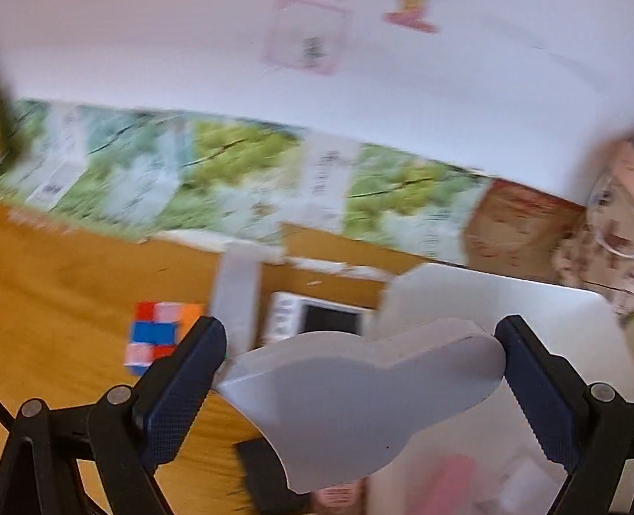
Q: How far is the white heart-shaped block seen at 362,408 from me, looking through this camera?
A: Measured from the camera, the white heart-shaped block seen at 362,408 is 10.3 centimeters away.
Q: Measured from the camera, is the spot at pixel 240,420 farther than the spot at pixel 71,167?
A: no
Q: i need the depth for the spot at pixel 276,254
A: Looking through the camera, the spot at pixel 276,254 is about 38.7 centimeters away.
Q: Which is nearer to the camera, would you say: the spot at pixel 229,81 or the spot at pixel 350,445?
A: For the spot at pixel 229,81 versus the spot at pixel 350,445, closer to the camera is the spot at pixel 350,445.
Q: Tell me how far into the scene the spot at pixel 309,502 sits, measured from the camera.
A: Along the camera's viewing axis, the spot at pixel 309,502 is 20.7 centimeters out.
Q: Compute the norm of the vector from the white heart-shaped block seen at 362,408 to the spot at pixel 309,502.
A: The distance from the white heart-shaped block seen at 362,408 to the spot at pixel 309,502 is 16.6 centimeters.
